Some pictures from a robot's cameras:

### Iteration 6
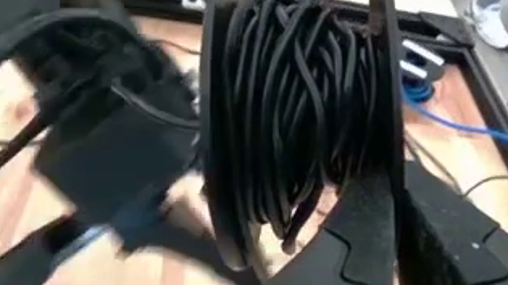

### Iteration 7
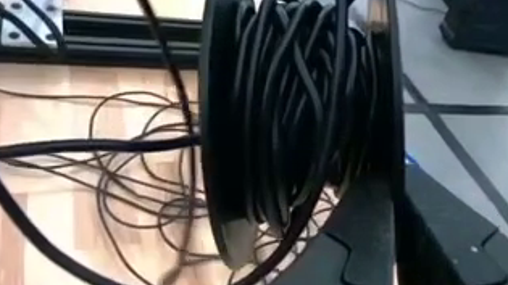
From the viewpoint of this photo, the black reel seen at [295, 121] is one hundred eleven millimetres away.
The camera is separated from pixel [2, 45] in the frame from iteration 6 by one hundred seventy-eight millimetres.
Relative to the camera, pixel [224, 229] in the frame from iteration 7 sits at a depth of one hundred fourteen millimetres.
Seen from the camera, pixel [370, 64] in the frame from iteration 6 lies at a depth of one hundred eleven millimetres.
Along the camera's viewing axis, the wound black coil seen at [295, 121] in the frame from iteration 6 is one hundred thirteen millimetres out.
